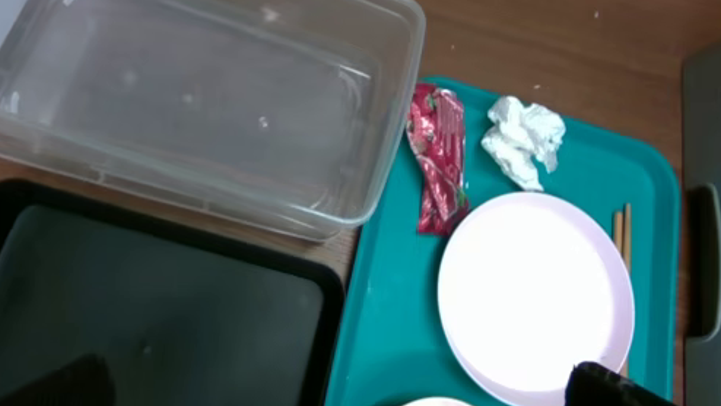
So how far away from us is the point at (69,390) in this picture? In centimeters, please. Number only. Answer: 7.8
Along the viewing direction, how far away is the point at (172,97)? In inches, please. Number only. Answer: 15.8
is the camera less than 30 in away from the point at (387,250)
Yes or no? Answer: yes
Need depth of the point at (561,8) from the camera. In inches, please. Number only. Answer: 20.8
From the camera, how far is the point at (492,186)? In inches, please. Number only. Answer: 17.7
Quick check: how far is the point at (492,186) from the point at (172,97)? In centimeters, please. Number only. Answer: 29.8
